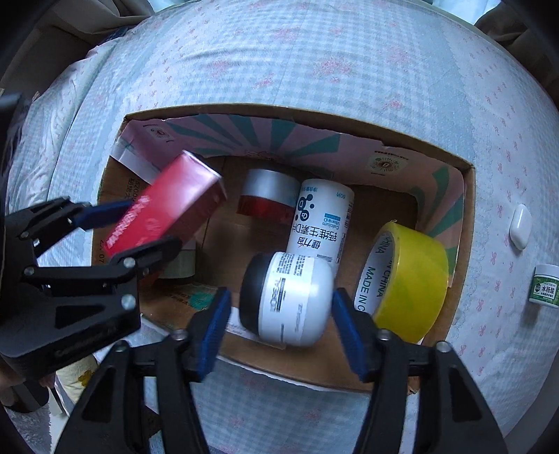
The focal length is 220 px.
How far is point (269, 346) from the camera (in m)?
0.141
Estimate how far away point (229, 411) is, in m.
0.228
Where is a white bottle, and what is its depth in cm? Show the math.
Location: (325, 205)
Opposite edges: (293, 219), (346, 232)
Apparent span = sqrt((346 - 293)**2 + (232 - 219)**2) = 55 px
Actual span ~ 4.5 cm
Distance from the camera = focal length * actual span / apparent span = 220 * 4.5 / 55 = 18.0 cm
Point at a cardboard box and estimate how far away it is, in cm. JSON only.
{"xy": [230, 238], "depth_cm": 22.9}
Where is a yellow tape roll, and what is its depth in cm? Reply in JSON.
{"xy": [404, 276], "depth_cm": 11.0}
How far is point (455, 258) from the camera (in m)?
0.103
